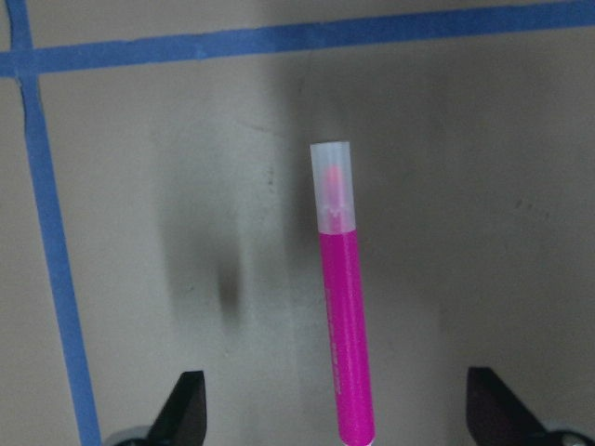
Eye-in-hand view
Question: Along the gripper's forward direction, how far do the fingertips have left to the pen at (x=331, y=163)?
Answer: 23 millimetres

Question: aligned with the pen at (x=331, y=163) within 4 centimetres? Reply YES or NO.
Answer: NO

